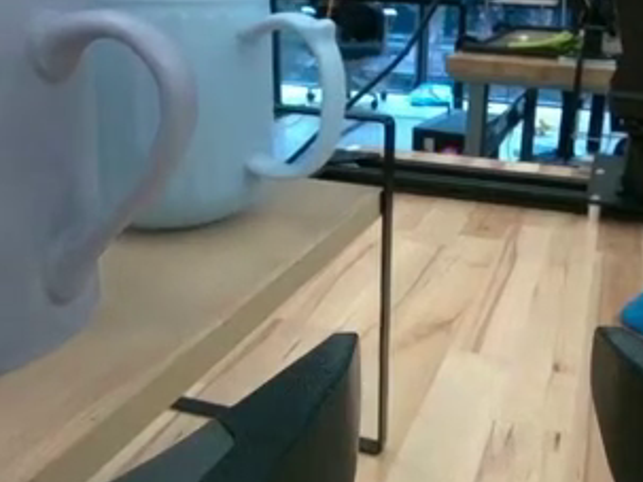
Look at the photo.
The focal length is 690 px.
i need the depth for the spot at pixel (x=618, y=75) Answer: 62.7 centimetres
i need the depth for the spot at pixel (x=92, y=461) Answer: 15.7 centimetres
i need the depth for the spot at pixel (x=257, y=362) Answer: 46.4 centimetres
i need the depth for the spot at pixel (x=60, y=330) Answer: 19.1 centimetres
